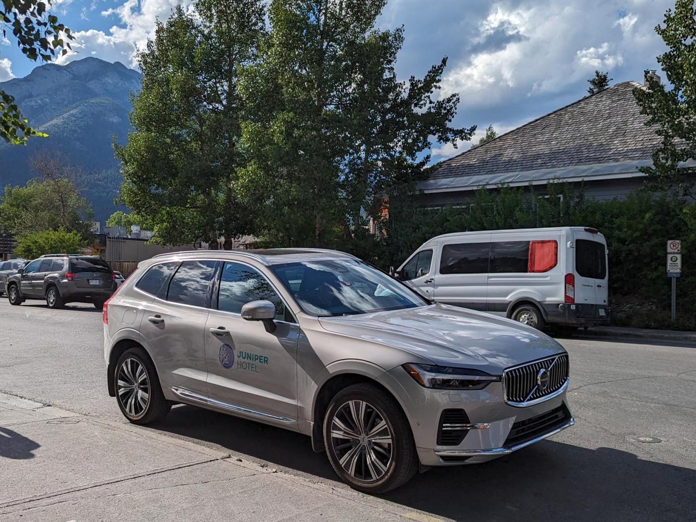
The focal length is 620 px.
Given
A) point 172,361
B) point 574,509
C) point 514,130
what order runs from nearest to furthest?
point 574,509
point 172,361
point 514,130

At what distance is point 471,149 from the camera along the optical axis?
2599cm

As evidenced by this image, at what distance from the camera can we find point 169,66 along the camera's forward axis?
105 feet

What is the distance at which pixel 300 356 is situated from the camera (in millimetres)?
4522

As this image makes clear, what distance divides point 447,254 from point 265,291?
10.1 meters

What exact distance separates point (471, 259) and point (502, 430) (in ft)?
34.8

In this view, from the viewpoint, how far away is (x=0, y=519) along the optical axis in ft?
12.3

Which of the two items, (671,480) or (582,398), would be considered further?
(582,398)

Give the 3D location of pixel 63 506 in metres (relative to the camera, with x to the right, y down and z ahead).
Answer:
(-1.81, 1.57, 3.94)

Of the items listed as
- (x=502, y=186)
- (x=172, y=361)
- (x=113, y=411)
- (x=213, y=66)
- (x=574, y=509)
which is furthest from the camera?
(x=213, y=66)

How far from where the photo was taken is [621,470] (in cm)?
459

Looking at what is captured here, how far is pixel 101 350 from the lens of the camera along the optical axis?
10.8 meters

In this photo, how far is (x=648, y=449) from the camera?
5063mm

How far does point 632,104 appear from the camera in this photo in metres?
23.1

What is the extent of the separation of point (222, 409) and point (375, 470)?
5.32 feet

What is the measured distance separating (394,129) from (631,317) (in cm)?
1138

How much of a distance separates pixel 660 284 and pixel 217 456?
45.9 ft

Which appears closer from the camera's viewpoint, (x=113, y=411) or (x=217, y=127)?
(x=113, y=411)

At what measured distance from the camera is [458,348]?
405 cm

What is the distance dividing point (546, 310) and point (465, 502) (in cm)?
956

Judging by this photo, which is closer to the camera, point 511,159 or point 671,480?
point 671,480

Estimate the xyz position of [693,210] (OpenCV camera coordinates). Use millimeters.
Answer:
(8342, -1220, 14997)

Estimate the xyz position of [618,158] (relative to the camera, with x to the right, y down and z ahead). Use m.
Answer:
(8.67, -3.30, 19.87)
